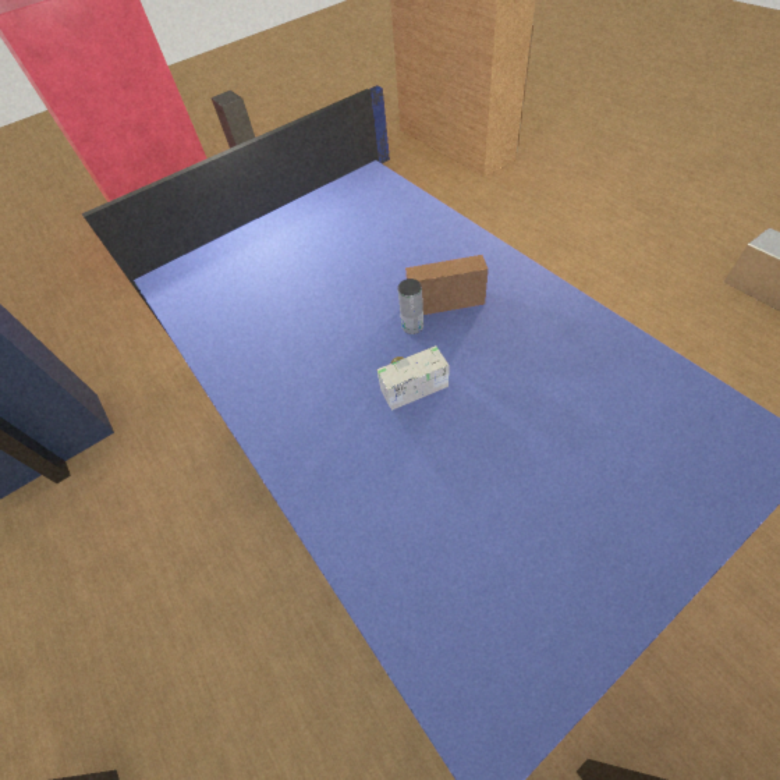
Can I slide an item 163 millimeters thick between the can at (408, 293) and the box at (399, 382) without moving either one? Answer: no
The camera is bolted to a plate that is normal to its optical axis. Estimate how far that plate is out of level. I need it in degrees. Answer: 35
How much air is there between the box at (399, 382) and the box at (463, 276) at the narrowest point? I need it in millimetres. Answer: 166
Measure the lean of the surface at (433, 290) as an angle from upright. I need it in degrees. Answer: 0
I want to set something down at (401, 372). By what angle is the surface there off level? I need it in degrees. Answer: 0
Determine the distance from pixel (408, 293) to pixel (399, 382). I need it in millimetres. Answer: 205
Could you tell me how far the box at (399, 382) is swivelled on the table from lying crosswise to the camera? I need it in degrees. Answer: 23
